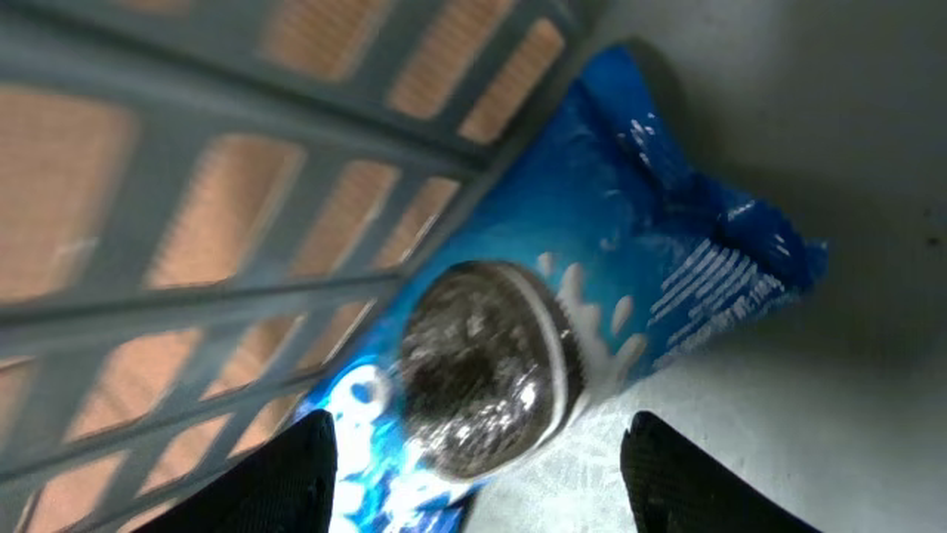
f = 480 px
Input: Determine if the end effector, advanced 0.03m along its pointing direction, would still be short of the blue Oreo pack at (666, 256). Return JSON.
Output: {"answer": false}
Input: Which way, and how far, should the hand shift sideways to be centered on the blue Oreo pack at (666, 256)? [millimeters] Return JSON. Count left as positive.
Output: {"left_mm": -37}
